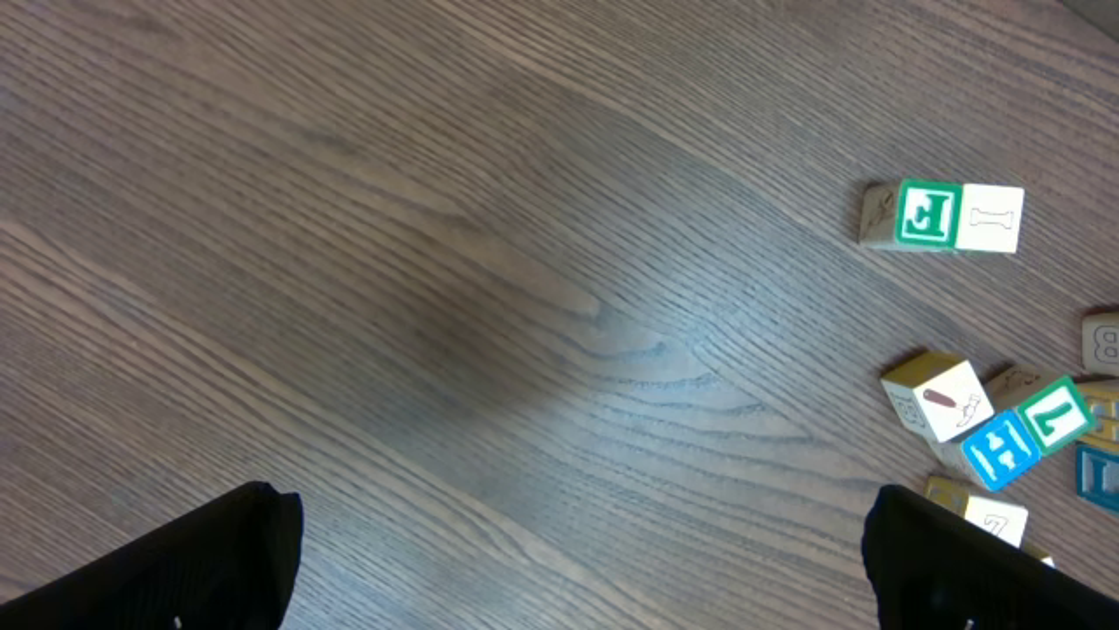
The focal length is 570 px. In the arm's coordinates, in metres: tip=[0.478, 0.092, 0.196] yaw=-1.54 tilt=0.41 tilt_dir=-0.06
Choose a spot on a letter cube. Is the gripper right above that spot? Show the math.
Letter cube: pixel (934, 387)
Where the gripper would land: (544, 364)
Error right in the picture: about 0.187 m
Error up in the picture: about -0.007 m
Picture right, in the arm's axes = (cos(yaw), sin(yaw)) = (cos(-1.54), sin(-1.54)) = (0.031, -1.000)
Picture up, in the arm's axes = (-sin(yaw), cos(yaw)) = (1.000, 0.031)
Move = error right * picture right + error up * picture up = 0.187 * (0.031, -1.000) + (-0.007) * (1.000, 0.031) = (-0.001, -0.187) m
Goal = tip + move = (0.478, 0.092) + (-0.001, -0.187) = (0.477, -0.095) m
Distance to move = sqrt((-0.001)^2 + (-0.187)^2) = 0.187 m
Lined up (within 0.02 m)? 0.187 >= 0.02, so no
